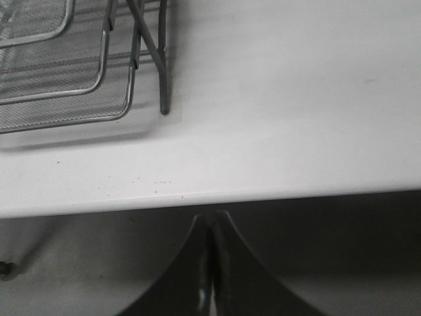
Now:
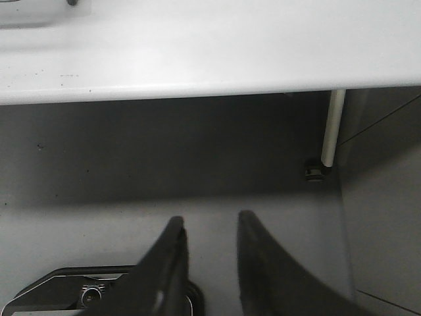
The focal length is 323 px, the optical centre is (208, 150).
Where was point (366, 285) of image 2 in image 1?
out of view
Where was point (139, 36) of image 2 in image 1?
[226, 139]
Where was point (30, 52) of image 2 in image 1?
[128, 162]
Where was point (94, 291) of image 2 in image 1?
out of view
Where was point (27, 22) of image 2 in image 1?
[126, 133]
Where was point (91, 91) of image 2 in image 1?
[183, 197]
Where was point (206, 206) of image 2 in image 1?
[298, 287]
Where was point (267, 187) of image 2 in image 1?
[369, 266]
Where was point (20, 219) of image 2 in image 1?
[113, 293]
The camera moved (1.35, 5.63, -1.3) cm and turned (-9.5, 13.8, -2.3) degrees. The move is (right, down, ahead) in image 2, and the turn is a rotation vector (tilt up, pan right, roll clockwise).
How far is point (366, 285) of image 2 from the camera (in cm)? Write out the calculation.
Same point in image 1: out of view, so can't triangulate
Depth ≈ 85.0 cm
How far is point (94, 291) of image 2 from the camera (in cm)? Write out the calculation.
Same point in image 1: out of view, so can't triangulate
Depth ≈ 87.6 cm
